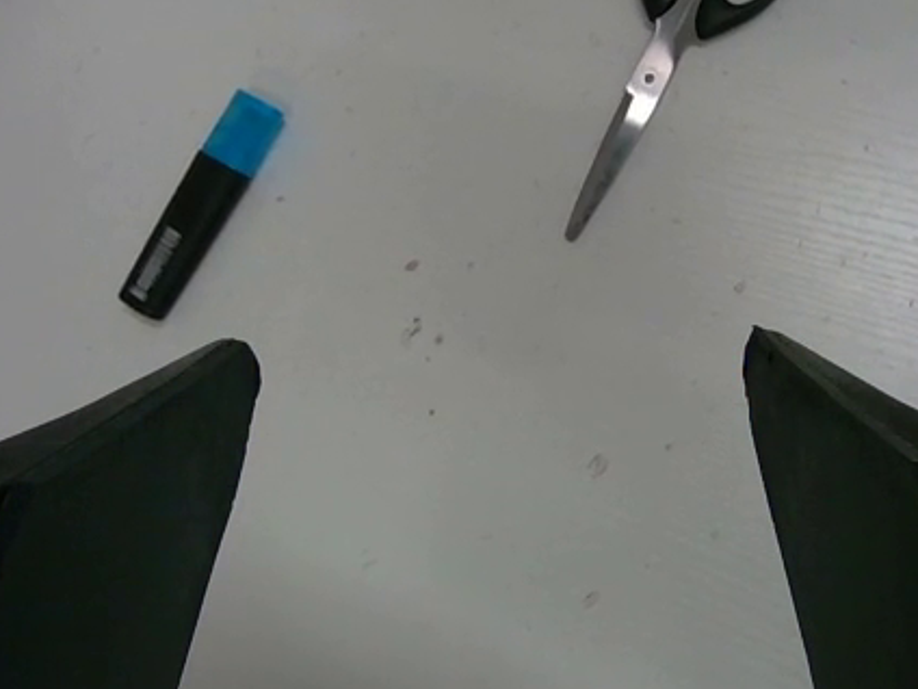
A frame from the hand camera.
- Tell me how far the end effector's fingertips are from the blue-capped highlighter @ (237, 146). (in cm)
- approx. 25.5 cm
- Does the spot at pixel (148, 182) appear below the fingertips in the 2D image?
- no
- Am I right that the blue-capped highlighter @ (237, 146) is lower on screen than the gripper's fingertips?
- no
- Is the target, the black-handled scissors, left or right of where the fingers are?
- right
